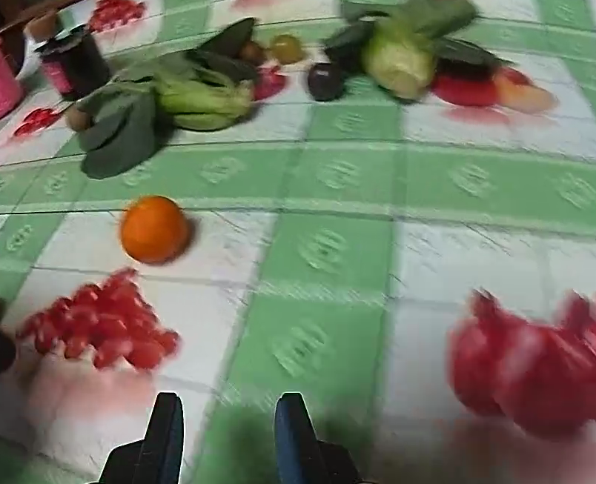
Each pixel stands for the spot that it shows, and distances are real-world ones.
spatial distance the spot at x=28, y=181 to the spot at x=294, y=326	0.246 metres
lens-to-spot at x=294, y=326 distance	0.179 metres
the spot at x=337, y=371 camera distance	0.162 metres
